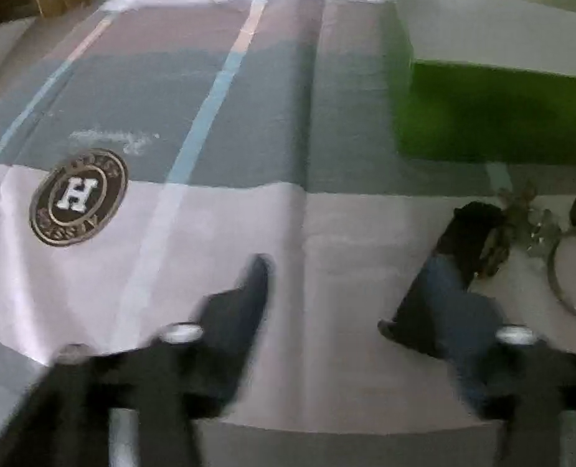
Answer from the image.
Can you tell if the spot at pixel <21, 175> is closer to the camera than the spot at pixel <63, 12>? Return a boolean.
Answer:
true
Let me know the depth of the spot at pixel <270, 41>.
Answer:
approximately 32.0 centimeters
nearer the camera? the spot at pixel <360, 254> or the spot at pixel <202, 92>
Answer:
the spot at pixel <360, 254>
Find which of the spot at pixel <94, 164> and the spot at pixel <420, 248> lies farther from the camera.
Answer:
the spot at pixel <94, 164>
